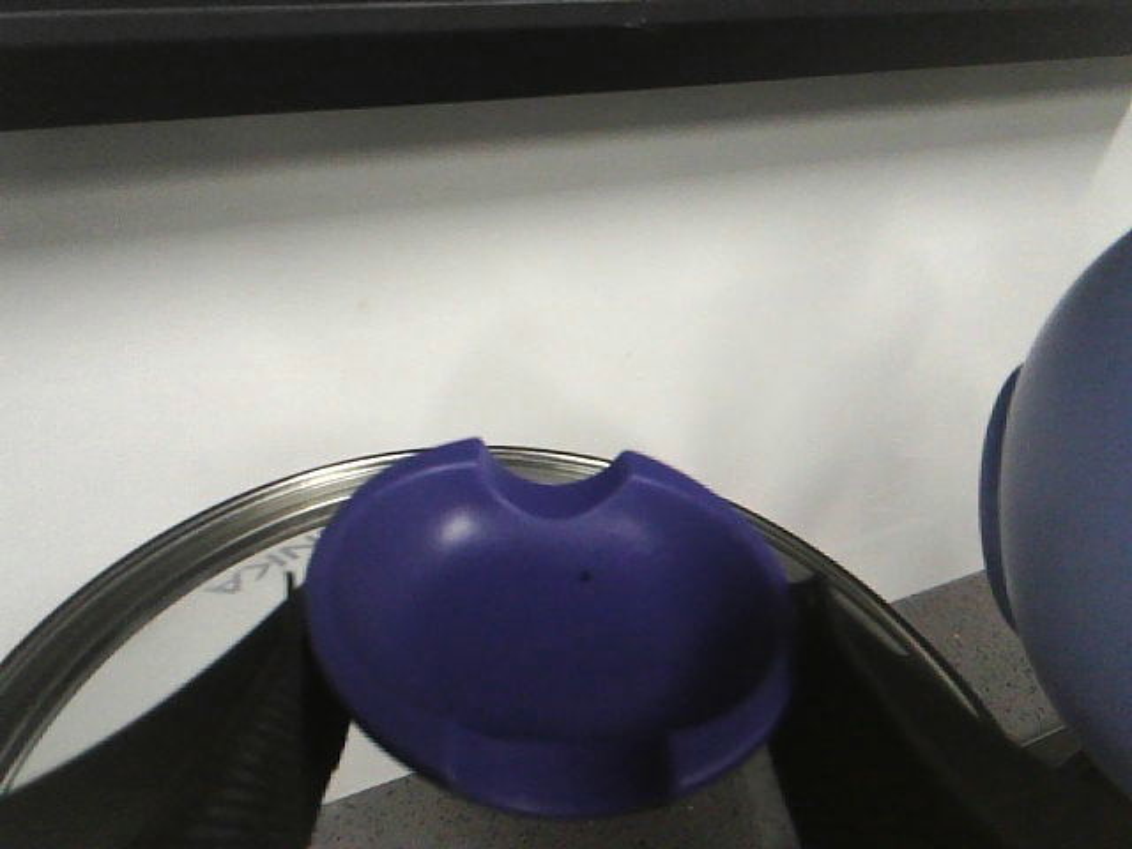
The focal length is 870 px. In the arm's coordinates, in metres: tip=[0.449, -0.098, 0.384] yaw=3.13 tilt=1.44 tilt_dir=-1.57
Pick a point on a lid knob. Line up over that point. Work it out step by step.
Lid knob: pixel (550, 646)
Where the gripper would land: (563, 637)
Offset right in the picture ≈ -0.002 m
Offset up in the picture ≈ -0.003 m
Picture right, in the arm's axes = (cos(yaw), sin(yaw)) = (cos(3.13), sin(3.13)) = (-1.000, 0.012)
Picture up, in the arm's axes = (-sin(yaw), cos(yaw)) = (-0.012, -1.000)
Move = offset right × picture right + offset up × picture up = -0.002 × (-1.000, 0.012) + (-0.003) × (-0.012, -1.000) = (0.002, 0.003) m
New position = tip + move = (0.449, -0.098) + (0.002, 0.003) = (0.451, -0.095) m
Distance to move = √(0.002² + 0.003²) = 0.004 m
Lined up to begin with (within 0.02 m)? 0.004 < 0.02, so yes
